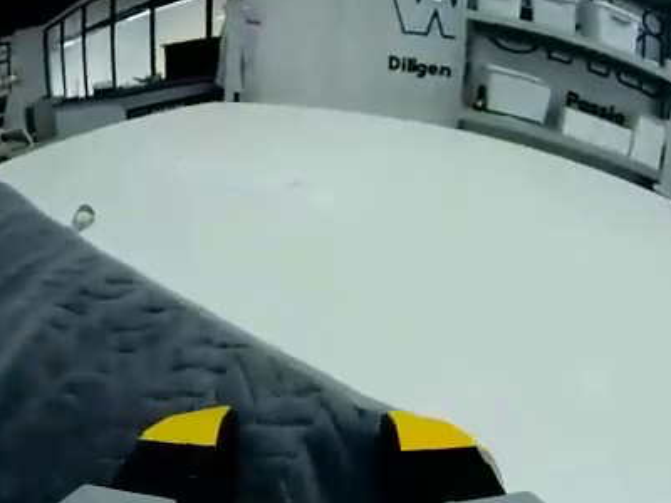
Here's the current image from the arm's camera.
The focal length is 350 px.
From the camera, pixel (x=81, y=77) is more distant than pixel (x=176, y=220) by 4.078 m.
Measured from the camera, the closer of pixel (x=262, y=406) and pixel (x=326, y=312) is pixel (x=262, y=406).
Seen from the camera, pixel (x=411, y=116) lies at a depth of 2.420 m.
Pixel (x=262, y=406) and pixel (x=411, y=116) are 2.583 m apart.
